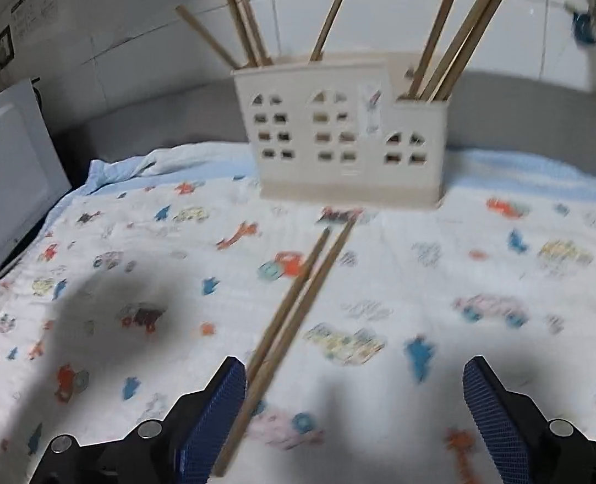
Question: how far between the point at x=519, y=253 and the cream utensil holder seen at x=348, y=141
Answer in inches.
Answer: 7.0 inches

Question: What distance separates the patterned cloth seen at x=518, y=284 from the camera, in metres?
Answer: 0.217 metres

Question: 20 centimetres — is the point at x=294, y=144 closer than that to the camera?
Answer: no

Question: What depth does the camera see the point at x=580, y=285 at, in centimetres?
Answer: 20.0 centimetres

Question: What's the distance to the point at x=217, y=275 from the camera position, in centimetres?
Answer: 28.5 centimetres

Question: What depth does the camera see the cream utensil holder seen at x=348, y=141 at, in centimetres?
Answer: 29.0 centimetres

